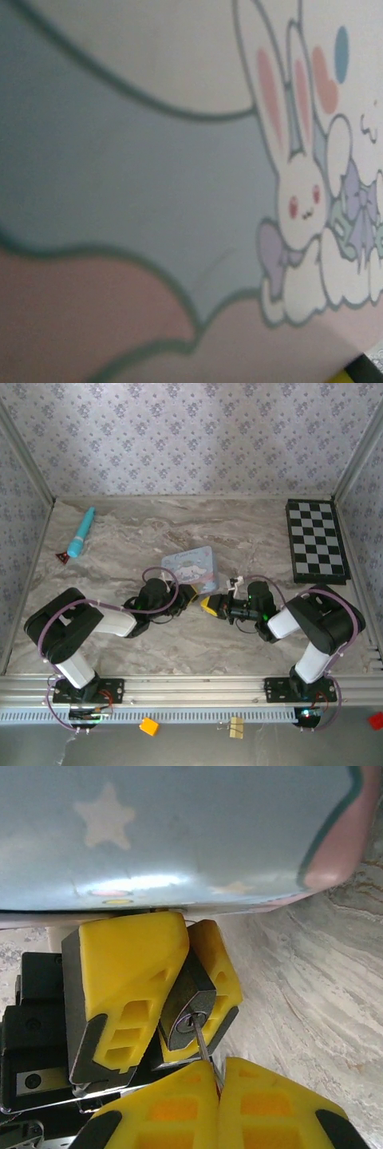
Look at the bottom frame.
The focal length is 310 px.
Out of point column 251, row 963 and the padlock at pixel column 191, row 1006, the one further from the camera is point column 251, row 963.
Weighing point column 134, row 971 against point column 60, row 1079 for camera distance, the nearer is point column 134, row 971.
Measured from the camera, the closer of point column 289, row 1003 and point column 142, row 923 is point column 142, row 923.
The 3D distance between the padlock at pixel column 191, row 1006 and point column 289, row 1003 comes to 4.4 inches.
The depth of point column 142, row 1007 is 4.2 inches.
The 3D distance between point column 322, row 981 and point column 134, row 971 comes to 4.0 inches.
